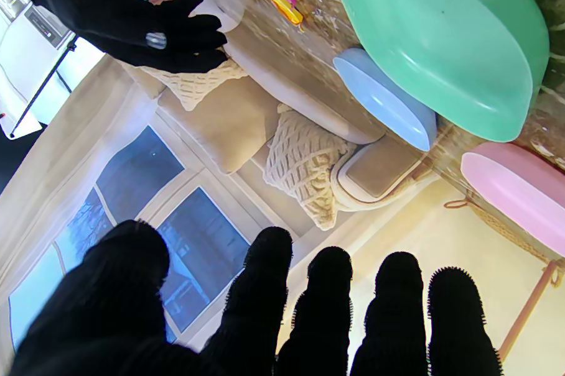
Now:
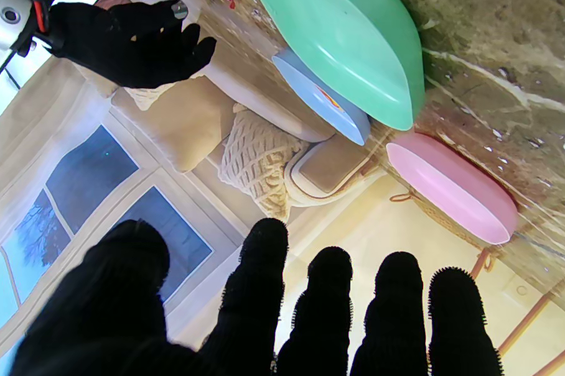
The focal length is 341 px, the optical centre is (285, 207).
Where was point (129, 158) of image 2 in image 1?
[175, 159]
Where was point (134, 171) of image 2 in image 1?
[180, 172]
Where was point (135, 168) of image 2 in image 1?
[181, 168]
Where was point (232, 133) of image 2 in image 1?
[277, 134]
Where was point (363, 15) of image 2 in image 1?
[489, 16]
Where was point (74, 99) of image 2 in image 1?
[123, 100]
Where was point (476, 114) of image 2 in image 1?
out of view
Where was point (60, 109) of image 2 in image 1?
[109, 109]
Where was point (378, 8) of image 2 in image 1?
[506, 7]
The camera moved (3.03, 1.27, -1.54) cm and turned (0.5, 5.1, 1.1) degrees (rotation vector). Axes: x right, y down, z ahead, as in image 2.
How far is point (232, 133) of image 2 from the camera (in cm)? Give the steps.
Match in image 1: (277, 134)
Lens distortion: small
Without the rotation = (277, 134) rotated by (-0.5, -5.1, -1.1) degrees = (245, 137)
Disparity in x = 245 - 232 = 13 px
Pixels from centre = 245 - 285 = -40 px
Depth = (focal length * move right - pixels from centre * move ahead) / disparity = (341 * 3.03 - (-40) * (-1.54)) / 13 = (1033.23 - 61.6) / 13 = 971.63 / 13 = 74.7 cm
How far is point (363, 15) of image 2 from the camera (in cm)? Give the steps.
Match in image 1: (489, 16)
Lens distortion: small
Without the rotation = (489, 16) rotated by (-0.5, -5.1, -1.1) degrees = (446, 25)
Disparity in x = 446 - 363 = 83 px
Pixels from centre = 446 - 285 = 161 px
Depth = (focal length * move right - pixels from centre * move ahead) / disparity = (341 * 3.03 - 161 * (-1.54)) / 83 = (1033.23 - (-247.94)) / 83 = 1281.17 / 83 = 15.4 cm
